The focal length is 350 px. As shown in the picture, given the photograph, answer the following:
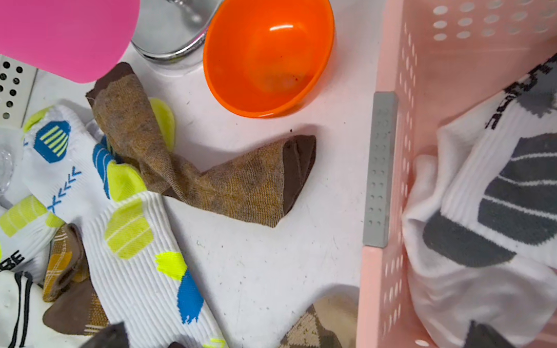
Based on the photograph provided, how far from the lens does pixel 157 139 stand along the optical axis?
326mm

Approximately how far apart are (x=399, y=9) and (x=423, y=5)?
0.025 metres

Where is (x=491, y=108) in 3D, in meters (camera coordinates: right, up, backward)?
(0.144, 0.042, -0.224)

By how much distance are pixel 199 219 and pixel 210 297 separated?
2.63 inches

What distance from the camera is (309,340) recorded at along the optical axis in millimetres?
267

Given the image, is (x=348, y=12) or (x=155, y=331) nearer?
(x=348, y=12)

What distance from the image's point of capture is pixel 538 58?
22.2 centimetres

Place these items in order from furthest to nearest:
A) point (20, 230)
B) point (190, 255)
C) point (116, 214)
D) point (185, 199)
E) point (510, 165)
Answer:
point (20, 230) → point (116, 214) → point (190, 255) → point (185, 199) → point (510, 165)

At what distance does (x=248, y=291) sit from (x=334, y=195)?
0.353 feet

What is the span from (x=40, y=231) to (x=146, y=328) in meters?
0.181

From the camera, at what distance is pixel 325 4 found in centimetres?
23.8

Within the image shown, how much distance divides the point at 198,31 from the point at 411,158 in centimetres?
23.4

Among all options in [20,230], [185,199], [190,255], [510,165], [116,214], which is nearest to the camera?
[510,165]

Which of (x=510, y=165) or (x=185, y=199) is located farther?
(x=185, y=199)

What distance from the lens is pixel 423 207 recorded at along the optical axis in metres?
0.211

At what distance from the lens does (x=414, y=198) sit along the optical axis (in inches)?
8.69

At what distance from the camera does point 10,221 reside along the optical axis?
1.327 ft

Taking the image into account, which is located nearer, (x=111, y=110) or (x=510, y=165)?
(x=510, y=165)

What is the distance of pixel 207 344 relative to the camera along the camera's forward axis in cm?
30.3

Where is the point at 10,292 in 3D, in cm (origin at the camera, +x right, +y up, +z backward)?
(-28.8, -11.8, -39.3)

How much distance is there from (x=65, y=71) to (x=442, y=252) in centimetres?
25.2

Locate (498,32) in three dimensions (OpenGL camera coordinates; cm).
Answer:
(14.6, 8.8, -21.6)

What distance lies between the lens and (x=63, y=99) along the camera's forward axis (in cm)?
45.1
